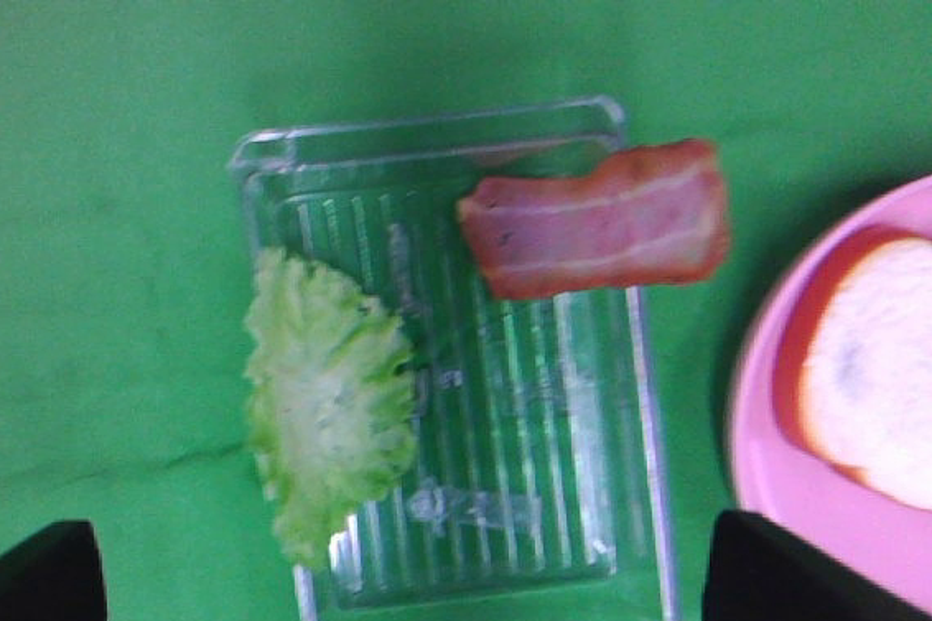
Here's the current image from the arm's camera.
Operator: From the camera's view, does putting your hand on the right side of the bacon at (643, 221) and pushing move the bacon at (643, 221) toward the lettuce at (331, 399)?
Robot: yes
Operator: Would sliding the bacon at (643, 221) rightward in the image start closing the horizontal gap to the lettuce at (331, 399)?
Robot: no
